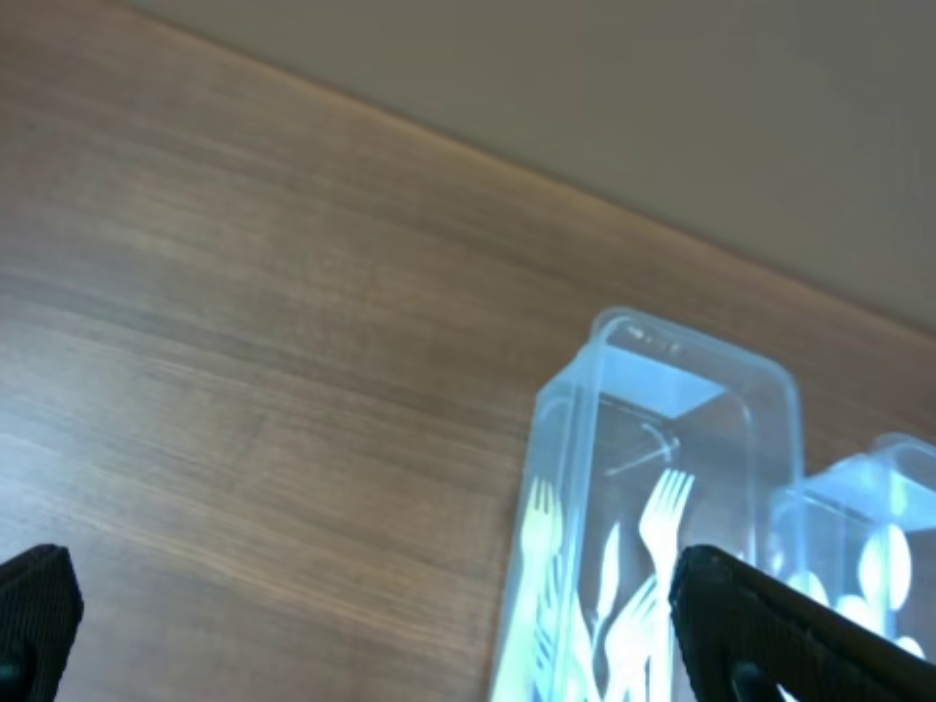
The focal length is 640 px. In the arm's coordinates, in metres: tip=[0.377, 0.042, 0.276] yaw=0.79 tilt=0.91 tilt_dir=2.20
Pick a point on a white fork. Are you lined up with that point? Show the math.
White fork: at (667, 500)
Where the gripper would land if it went straight down: (268, 628)
Error right in the image: about 0.265 m
Error up in the image: about 0.085 m
Image right, in the arm's axes = (cos(yaw), sin(yaw)) = (cos(0.79), sin(0.79)) = (0.704, 0.710)
Image up, in the arm's axes = (-sin(yaw), cos(yaw)) = (-0.710, 0.704)
Move = error right * image right + error up * image up = 0.265 * (0.704, 0.710) + 0.085 * (-0.710, 0.704) = (0.126, 0.248) m
New position = tip + move = (0.377, 0.042) + (0.126, 0.248) = (0.503, 0.290) m
Length of the move = sqrt(0.126^2 + 0.248^2) = 0.278 m
Lined up (within 0.02 m)? 0.278 >= 0.02, so no
